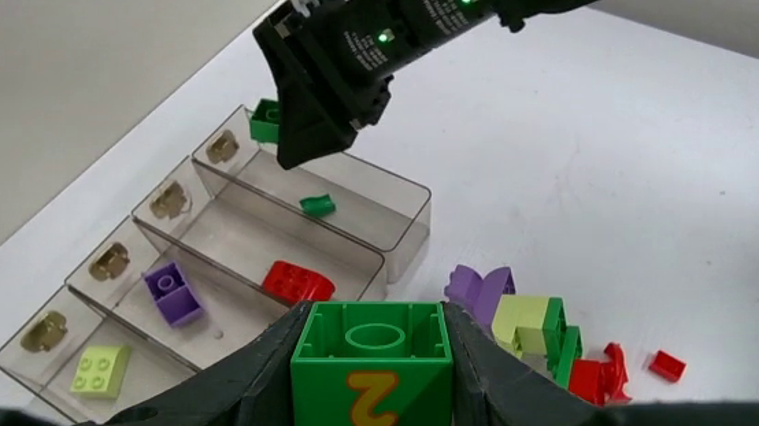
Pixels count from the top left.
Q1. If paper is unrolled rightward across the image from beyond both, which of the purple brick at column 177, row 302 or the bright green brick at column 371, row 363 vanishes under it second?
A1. the bright green brick

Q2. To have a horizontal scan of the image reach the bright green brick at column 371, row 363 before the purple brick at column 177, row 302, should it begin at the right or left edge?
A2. right

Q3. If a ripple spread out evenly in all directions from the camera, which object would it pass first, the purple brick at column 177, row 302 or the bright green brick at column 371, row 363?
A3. the bright green brick

